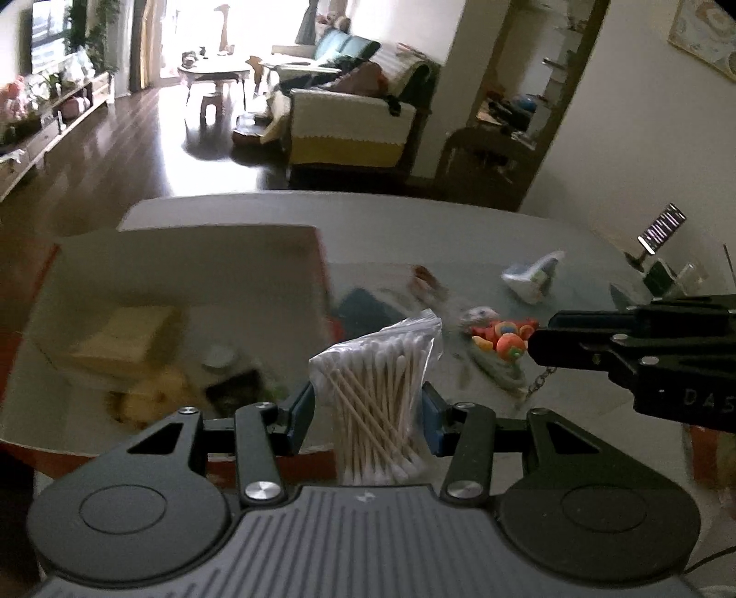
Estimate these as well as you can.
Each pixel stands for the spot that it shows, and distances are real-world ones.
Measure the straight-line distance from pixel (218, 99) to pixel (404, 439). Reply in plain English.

Taking depth into account, pixel (218, 99) and pixel (404, 439) are 3366 mm apart.

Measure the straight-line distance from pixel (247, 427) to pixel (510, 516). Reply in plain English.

Taking depth into account, pixel (247, 427) and pixel (510, 516) are 73 mm apart.

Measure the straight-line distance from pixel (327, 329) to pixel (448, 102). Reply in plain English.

Taking depth into account, pixel (327, 329) and pixel (448, 102) are 2081 mm apart.

